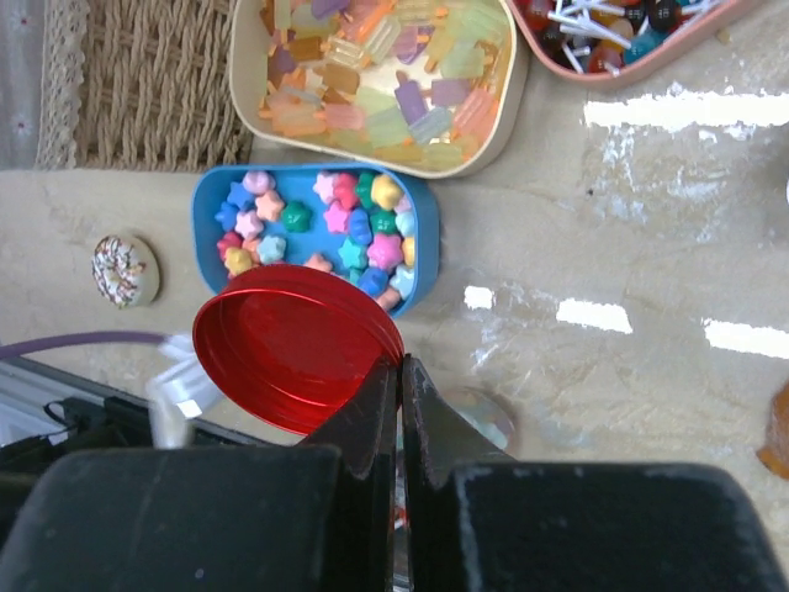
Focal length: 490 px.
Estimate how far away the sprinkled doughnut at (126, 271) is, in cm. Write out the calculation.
Actual size ≈ 6.9 cm
Edges: (122, 232), (130, 307)
Apparent size = √((130 − 122)² + (307 − 232)²) = 75 px
Depth = focal length × actual size ÷ apparent size = 490 × 6.9 ÷ 75 = 45.1 cm
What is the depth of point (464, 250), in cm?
32.0
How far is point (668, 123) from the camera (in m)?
0.25
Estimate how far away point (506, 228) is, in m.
0.30
